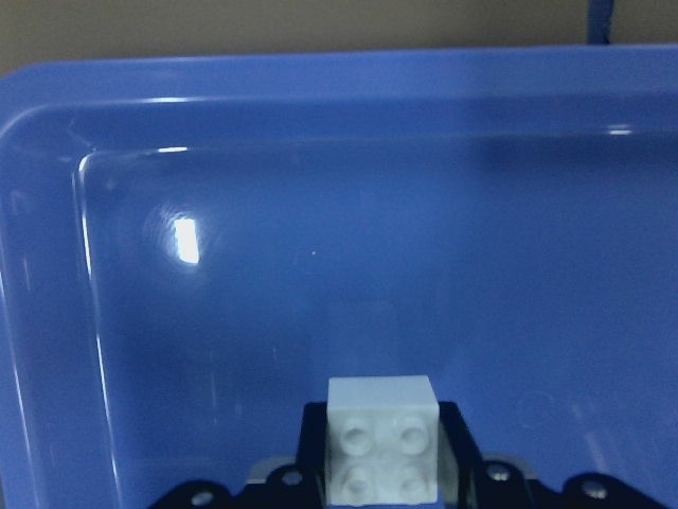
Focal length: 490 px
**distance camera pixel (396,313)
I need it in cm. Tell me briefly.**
19.1cm, roughly.

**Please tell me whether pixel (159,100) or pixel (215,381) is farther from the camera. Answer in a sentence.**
Pixel (215,381) sits farther back.

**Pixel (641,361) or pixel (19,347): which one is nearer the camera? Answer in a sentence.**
The closer one is pixel (19,347).

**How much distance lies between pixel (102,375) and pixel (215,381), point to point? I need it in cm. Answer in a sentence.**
It's about 4.4cm.

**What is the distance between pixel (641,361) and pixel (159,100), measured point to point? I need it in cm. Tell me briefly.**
Somewhere around 20.3cm.

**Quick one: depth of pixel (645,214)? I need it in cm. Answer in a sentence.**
That's 18.7cm.

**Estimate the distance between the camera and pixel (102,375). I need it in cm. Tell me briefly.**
Depth: 19.2cm.

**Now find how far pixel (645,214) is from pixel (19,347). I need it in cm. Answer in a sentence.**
It comes to 22.8cm.

